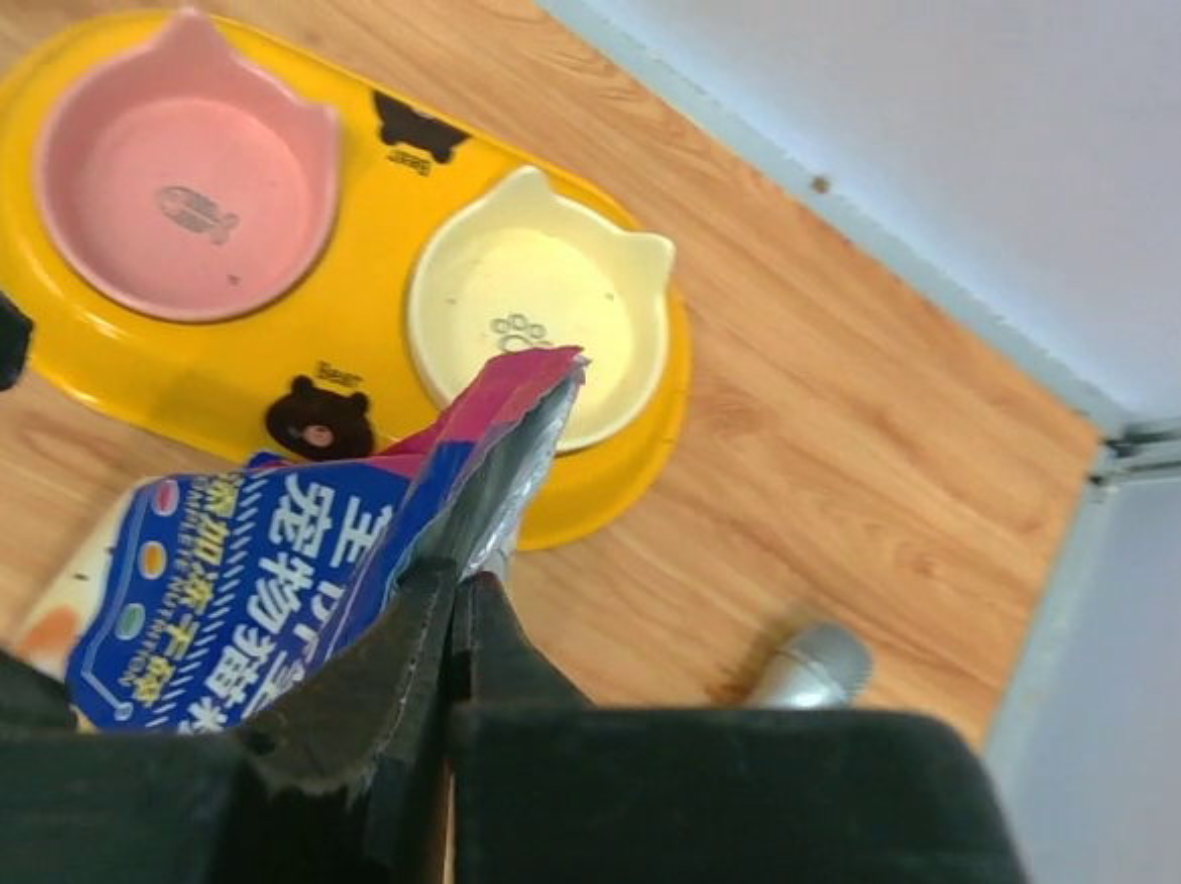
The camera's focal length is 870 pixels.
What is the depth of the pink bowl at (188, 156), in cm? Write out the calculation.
Physical size ≈ 12.7 cm
Opposite edges: (104, 294), (266, 72)
Size in pixels = sqrt((266 - 104)^2 + (294 - 72)^2) = 275 px
Distance from the camera = focal length * physical size / size in pixels = 870 * 12.7 / 275 = 40.2 cm
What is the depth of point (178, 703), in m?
0.230
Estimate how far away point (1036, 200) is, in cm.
47.9
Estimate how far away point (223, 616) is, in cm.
23.5
